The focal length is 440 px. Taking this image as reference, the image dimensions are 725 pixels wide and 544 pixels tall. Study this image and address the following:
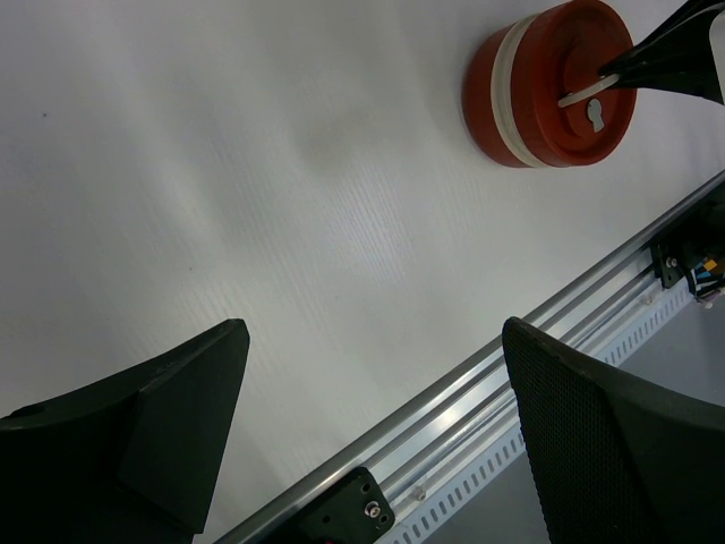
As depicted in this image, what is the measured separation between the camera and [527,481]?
47.5cm

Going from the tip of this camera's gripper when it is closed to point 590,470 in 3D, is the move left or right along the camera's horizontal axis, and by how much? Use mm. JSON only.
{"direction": "right", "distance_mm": 44}

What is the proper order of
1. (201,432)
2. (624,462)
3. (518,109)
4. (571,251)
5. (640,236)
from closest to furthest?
1. (624,462)
2. (201,432)
3. (518,109)
4. (571,251)
5. (640,236)

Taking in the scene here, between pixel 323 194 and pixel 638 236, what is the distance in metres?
0.39

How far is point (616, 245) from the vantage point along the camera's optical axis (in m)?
0.49

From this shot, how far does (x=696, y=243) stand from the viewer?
53.3cm

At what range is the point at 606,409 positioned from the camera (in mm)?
82

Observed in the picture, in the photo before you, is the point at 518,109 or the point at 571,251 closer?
the point at 518,109

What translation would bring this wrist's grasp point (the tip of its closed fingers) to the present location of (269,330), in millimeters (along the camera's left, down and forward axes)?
(72, 22, 169)

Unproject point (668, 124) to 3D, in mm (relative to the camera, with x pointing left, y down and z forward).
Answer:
(-341, -168, 495)

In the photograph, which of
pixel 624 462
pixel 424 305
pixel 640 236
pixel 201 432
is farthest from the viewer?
pixel 640 236

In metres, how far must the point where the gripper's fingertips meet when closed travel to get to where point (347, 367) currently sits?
0.21

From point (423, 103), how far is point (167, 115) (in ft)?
0.61

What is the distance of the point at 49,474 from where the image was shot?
2.42 inches

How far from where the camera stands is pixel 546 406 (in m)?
0.11

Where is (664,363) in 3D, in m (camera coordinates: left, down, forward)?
(-0.382, 0.117, 0.565)

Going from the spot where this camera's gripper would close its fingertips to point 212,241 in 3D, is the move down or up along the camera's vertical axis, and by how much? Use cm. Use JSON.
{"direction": "up", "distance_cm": 3.9}

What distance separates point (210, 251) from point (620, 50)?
31.9cm

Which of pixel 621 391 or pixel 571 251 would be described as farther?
pixel 571 251

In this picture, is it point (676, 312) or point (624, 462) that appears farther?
point (676, 312)

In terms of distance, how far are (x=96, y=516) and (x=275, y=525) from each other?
1.024 feet

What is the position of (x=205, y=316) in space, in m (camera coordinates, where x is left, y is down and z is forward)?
(0.109, 0.029, 0.296)

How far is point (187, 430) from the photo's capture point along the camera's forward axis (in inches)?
4.11

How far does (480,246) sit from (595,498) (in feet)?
1.05

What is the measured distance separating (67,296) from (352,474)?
25.3cm

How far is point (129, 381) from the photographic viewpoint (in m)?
0.09

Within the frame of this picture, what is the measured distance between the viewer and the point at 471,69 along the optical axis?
348 mm
